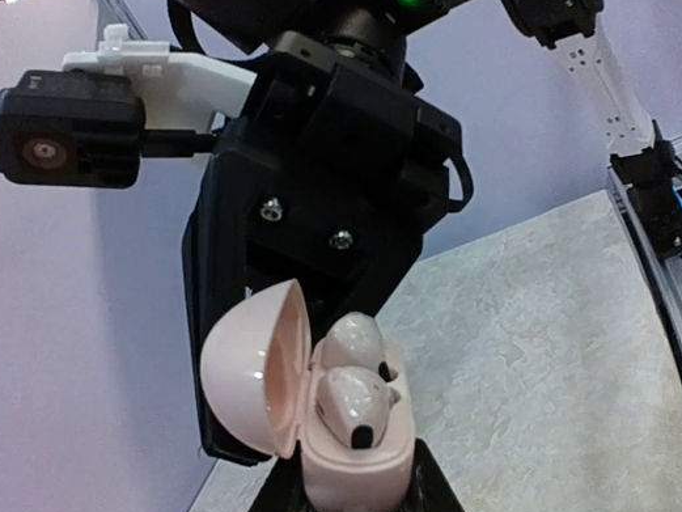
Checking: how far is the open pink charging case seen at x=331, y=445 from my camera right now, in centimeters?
Close to 7.0 cm.
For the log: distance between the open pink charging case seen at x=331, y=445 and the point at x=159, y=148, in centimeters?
The distance is about 11.3 cm.
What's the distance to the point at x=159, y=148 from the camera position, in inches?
Estimated at 5.4 in.
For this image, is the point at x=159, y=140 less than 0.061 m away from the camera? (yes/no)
no
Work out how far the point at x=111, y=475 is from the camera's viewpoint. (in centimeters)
Roughly 57.3 cm from the viewpoint.
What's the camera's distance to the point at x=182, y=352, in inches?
It's 30.3 in away.
